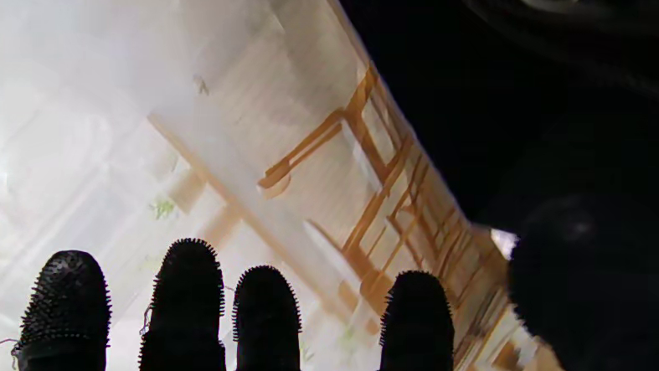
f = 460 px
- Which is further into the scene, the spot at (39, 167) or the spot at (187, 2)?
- the spot at (187, 2)
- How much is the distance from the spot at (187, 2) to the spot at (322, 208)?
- roughly 0.279 m
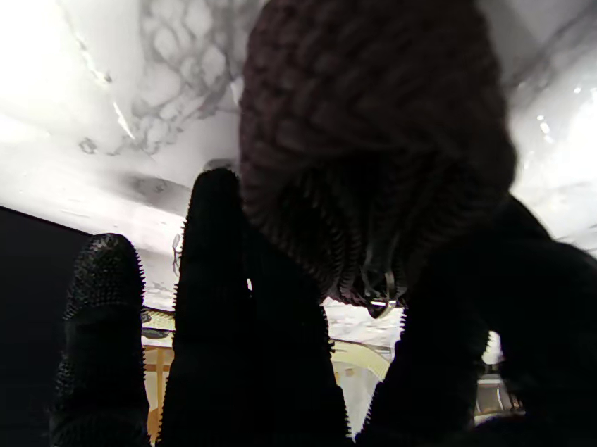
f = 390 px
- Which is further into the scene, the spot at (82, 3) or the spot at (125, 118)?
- the spot at (125, 118)
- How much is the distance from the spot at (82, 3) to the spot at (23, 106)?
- roughly 0.040 m
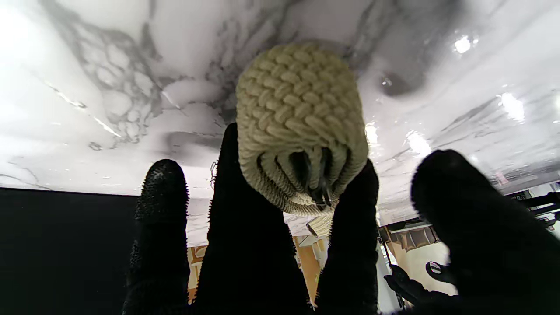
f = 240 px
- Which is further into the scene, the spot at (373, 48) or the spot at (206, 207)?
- the spot at (206, 207)
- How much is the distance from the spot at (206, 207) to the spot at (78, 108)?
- roughly 0.164 m
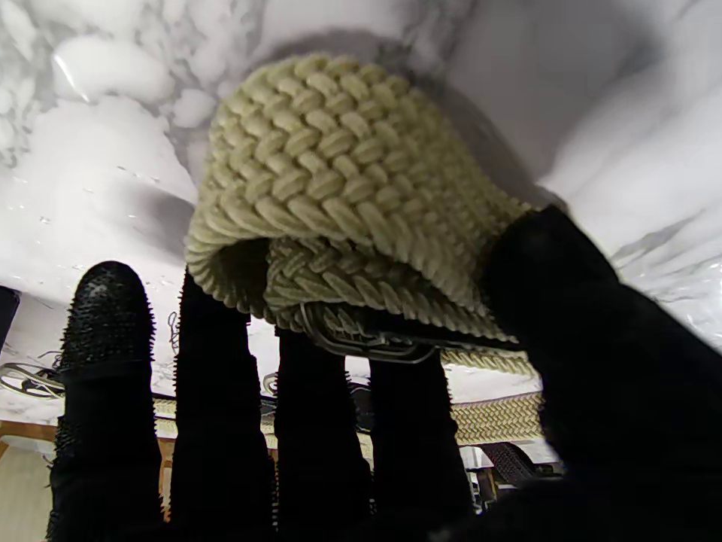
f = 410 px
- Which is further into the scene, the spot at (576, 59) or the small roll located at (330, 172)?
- the spot at (576, 59)
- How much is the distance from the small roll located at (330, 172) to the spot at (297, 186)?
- roughly 0.005 m
